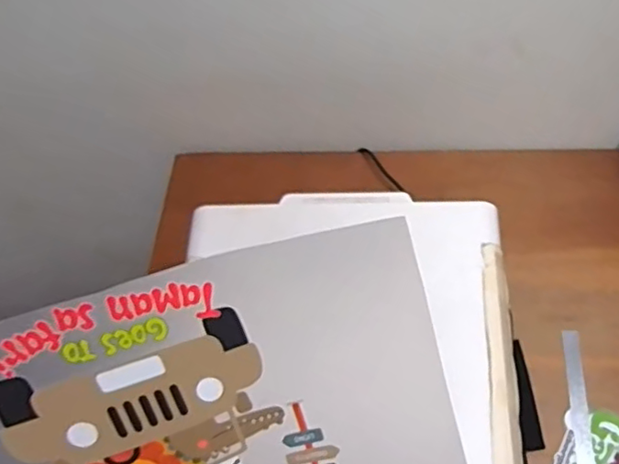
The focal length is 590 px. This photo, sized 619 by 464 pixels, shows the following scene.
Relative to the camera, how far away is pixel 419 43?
3.204 feet

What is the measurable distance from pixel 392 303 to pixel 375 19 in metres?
0.78

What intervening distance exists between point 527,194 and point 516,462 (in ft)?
1.81

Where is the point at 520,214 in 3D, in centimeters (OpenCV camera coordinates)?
(36.8, -3.2, 99.0)

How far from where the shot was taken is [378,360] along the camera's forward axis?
0.862 ft

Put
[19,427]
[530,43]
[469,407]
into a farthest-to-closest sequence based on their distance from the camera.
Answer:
[530,43]
[469,407]
[19,427]

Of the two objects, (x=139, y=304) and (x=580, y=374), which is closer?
(x=139, y=304)

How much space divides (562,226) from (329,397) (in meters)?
0.82

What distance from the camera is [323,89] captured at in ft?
3.33

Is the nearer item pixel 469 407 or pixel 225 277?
pixel 225 277

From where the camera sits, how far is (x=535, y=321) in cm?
84.8

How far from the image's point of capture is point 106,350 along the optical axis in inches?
10.09

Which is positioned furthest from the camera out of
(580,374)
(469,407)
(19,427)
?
(580,374)

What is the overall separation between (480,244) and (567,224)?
1.026 feet

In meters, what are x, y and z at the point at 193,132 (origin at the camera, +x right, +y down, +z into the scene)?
(-0.168, -0.147, 1.020)

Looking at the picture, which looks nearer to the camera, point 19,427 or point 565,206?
point 19,427

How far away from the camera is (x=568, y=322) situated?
2.756 ft

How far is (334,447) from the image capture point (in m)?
0.27

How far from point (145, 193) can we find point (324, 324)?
2.936 feet

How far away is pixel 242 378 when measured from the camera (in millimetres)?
269

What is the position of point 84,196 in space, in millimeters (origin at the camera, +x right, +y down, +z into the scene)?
(-354, -47, 1095)

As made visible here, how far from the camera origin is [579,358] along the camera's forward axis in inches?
31.72

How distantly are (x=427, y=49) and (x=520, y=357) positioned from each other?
514 millimetres
